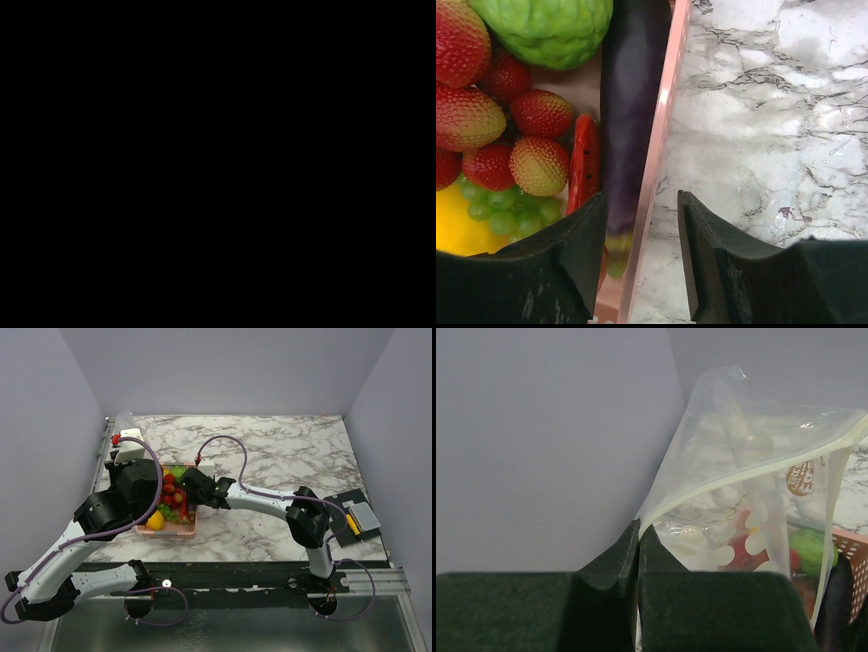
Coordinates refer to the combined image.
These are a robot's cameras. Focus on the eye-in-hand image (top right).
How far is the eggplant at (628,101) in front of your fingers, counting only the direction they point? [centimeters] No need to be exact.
6 centimeters along the approach axis.

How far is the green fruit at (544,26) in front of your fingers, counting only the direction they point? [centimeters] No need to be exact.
5 centimeters along the approach axis.

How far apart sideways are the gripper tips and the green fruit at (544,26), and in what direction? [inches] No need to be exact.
Something like 2 inches left.

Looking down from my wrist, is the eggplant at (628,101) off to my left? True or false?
true

